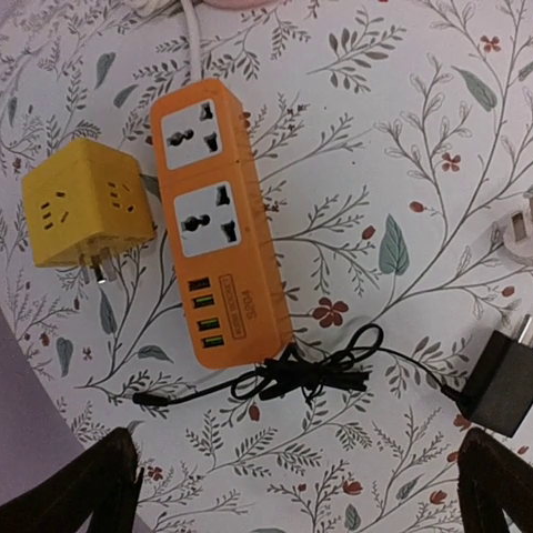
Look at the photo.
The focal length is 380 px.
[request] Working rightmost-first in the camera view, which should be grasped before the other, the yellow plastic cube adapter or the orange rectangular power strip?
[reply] The orange rectangular power strip
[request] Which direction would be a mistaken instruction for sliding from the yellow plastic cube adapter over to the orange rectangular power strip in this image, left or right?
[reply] Left
